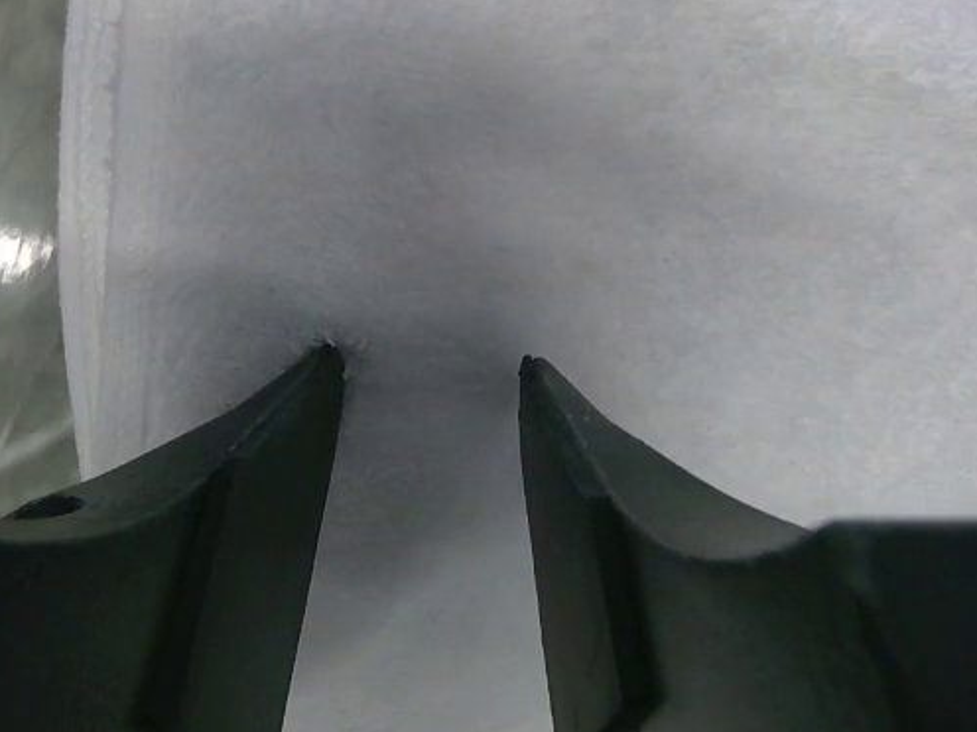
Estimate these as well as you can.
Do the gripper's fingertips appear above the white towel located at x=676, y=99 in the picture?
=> No.
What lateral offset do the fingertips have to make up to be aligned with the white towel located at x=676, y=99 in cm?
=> Best guess: 5.1 centimeters to the right.
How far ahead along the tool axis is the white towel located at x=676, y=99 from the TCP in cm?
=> Still 4.7 centimeters.
